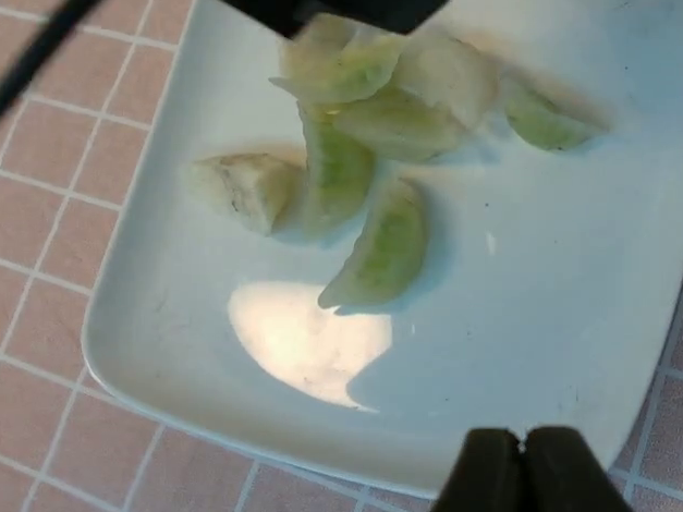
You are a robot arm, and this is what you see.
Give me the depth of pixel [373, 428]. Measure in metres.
I'd say 0.38 m.
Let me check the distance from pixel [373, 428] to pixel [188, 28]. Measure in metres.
About 0.20 m apart.
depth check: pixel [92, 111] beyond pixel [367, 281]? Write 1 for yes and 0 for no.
1
